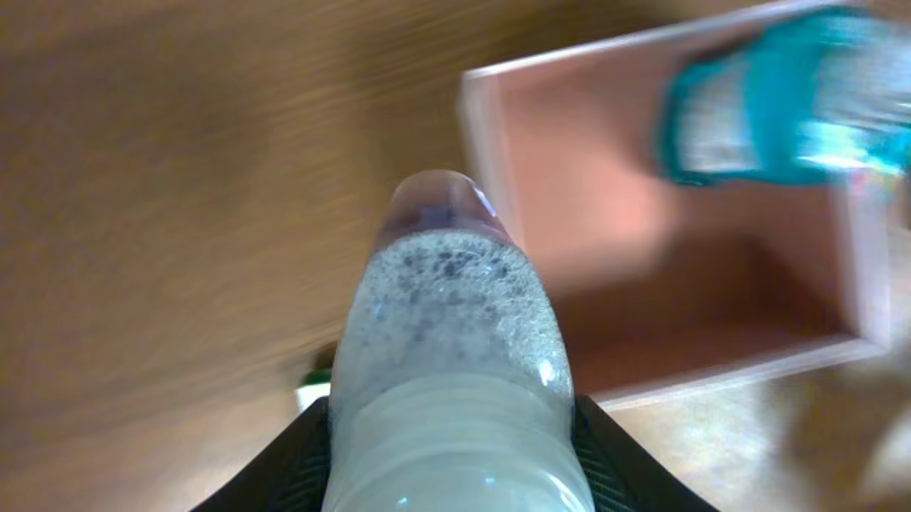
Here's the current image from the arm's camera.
With respect to the gripper tips, the lateral displacement of the box near <716, 283> is 7.6 inches right.
Along where the gripper points, the separation between its tips and the box near <716, 283> is 9.0 inches.
